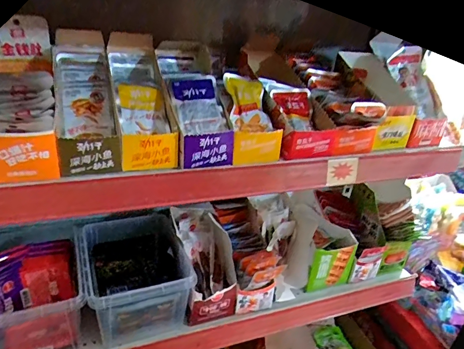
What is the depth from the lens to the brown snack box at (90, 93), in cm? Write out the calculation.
Edges: (78, 29), (90, 174)
Real size parallel to the image plane ≈ 19.4 cm
Size in pixels = √((90 - 78)² + (174 - 29)²) = 145 px
Focal length ≈ 370 px
Depth = focal length × real size / size in pixels = 370 × 19.4 / 145 = 49.5 cm
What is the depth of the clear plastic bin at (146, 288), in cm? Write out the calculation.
Edges: (140, 215), (140, 340)
Real size parallel to the image plane ≈ 21.5 cm
Size in pixels = 340 - 215 = 125 px
Depth = focal length × real size / size in pixels = 370 × 21.5 / 125 = 63.6 cm
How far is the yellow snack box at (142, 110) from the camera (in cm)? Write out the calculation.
Edges: (135, 33), (152, 170)
Real size parallel to the image plane ≈ 19.7 cm
Size in pixels = √((152 - 135)² + (170 - 33)²) = 138 px
Depth = focal length × real size / size in pixels = 370 × 19.7 / 138 = 52.8 cm
